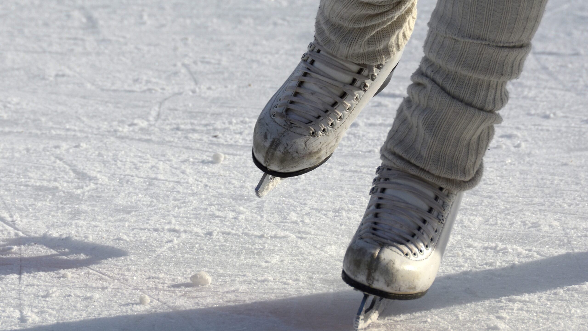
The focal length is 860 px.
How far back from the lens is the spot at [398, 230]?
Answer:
Around 99.0 cm
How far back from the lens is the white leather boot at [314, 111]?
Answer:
Around 107.7 cm
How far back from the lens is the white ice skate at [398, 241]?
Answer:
Around 98.1 cm
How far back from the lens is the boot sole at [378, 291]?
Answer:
Around 95.3 cm
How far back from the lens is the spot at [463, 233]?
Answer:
Around 118.2 cm
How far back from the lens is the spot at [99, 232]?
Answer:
Around 116.9 cm
